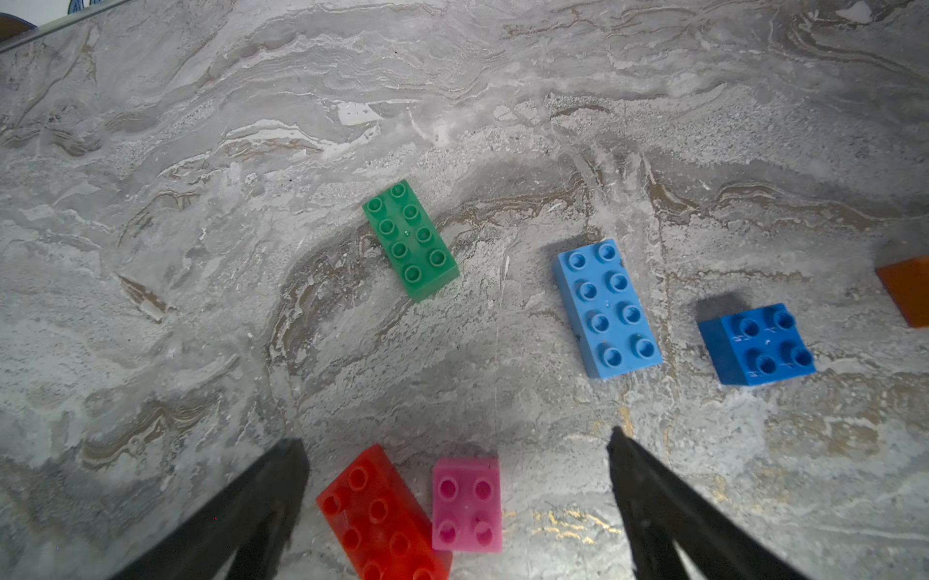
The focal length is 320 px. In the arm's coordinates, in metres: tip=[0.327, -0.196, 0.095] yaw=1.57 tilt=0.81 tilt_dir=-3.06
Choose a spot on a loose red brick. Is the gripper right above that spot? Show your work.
Loose red brick: at (377, 516)
Spot straight below the gripper: (471, 429)
Gap right in the image ~ -0.043 m
Gap up in the image ~ -0.033 m
Image right, in the arm's axes = (cos(yaw), sin(yaw)) = (cos(1.57), sin(1.57)) = (0.001, 1.000)
Image up, in the arm's axes = (-sin(yaw), cos(yaw)) = (-1.000, 0.001)
Move = gap right * image right + gap up * image up = -0.043 * (0.001, 1.000) + (-0.033) * (-1.000, 0.001) = (0.033, -0.043) m
Goal = tip + move = (0.327, -0.196) + (0.033, -0.043) = (0.360, -0.239) m
Length of the move = sqrt(0.033**2 + (-0.043)**2) = 0.054 m
Lined up (within 0.02 m)? 0.054 >= 0.02, so no
